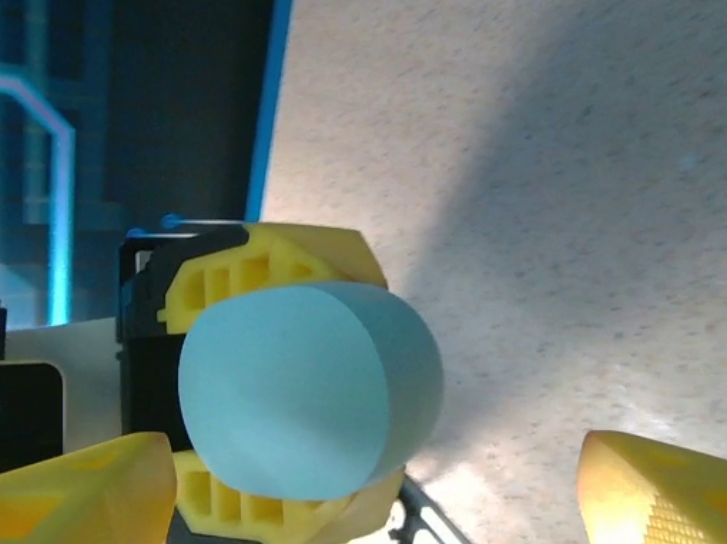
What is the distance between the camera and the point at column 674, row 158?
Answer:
The camera is 10.6 in from the point at column 674, row 158.
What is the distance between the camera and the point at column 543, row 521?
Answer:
The camera is 13.5 in from the point at column 543, row 521.
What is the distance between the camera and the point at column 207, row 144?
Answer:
The camera is 26.4 in from the point at column 207, row 144.
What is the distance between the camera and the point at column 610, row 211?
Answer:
The camera is 11.7 in from the point at column 610, row 211.
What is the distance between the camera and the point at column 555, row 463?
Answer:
The camera is 13.2 in from the point at column 555, row 463.
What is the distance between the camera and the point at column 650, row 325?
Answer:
The camera is 11.2 in from the point at column 650, row 325.
